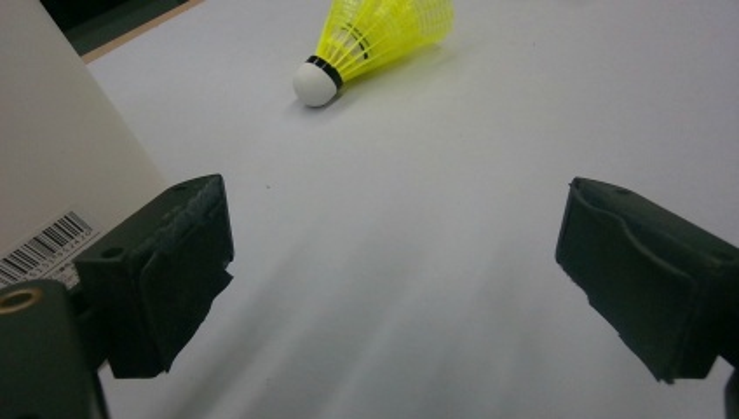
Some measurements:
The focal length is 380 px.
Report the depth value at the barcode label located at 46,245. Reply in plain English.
Close to 114 millimetres.
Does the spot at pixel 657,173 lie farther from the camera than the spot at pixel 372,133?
No
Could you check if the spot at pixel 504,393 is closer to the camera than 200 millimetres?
Yes
